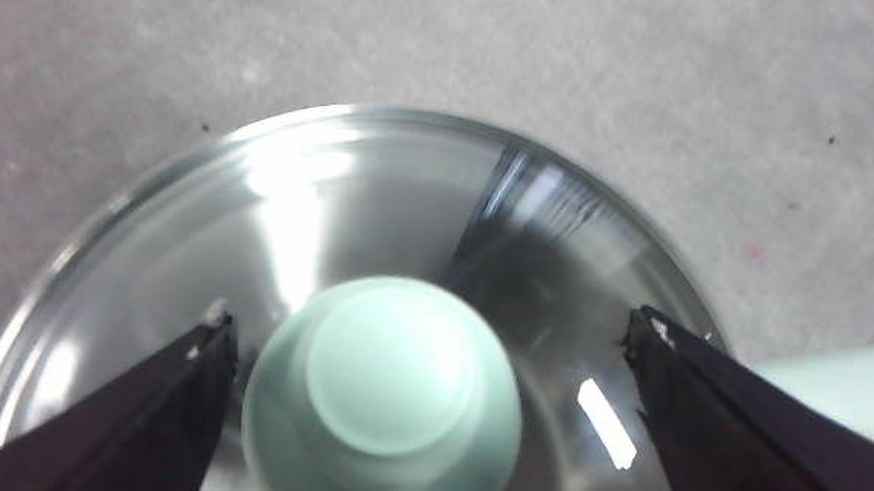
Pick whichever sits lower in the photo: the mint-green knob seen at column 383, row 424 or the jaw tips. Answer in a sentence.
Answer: In the photo, the mint-green knob seen at column 383, row 424 appears lower than the jaw tips.
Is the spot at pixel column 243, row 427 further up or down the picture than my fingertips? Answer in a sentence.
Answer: In the picture, the spot at pixel column 243, row 427 appears further down.
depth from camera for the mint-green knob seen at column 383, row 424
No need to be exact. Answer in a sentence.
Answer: The mint-green knob seen at column 383, row 424 sits about 11 centimeters away.
